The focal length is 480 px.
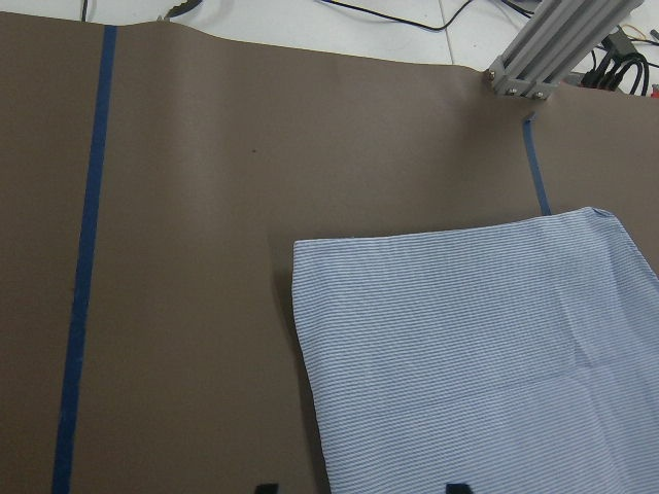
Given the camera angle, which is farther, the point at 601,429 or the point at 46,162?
the point at 601,429

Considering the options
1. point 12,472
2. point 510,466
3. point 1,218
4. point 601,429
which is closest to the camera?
point 12,472

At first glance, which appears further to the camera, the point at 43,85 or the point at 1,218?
the point at 43,85

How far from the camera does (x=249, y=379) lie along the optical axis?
1.091 feet

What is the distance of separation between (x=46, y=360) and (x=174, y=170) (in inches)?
6.38

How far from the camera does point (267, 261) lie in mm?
368

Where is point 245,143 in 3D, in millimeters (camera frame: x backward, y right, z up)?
(-402, -71, 89)

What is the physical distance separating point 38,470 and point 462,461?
27.6cm

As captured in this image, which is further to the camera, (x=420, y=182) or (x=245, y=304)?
(x=420, y=182)

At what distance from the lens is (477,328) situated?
1.282ft

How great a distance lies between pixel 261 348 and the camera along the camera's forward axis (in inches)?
13.48

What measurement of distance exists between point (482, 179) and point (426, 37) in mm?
304

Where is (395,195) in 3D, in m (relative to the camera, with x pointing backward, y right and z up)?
(-0.423, 0.058, 0.048)

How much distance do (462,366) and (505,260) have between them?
107mm

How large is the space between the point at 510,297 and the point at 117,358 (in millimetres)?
310

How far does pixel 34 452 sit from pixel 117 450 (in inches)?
1.85

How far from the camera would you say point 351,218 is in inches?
15.85

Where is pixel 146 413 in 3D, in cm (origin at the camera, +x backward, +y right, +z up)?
(-30.8, -11.8, -10.5)

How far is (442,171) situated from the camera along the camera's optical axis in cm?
44.5

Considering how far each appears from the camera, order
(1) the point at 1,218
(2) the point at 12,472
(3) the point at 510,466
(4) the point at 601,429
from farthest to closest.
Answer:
(4) the point at 601,429 > (3) the point at 510,466 > (1) the point at 1,218 > (2) the point at 12,472

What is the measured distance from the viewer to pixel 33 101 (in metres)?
0.367

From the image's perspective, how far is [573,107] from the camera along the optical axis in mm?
524

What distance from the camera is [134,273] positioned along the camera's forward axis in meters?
0.339
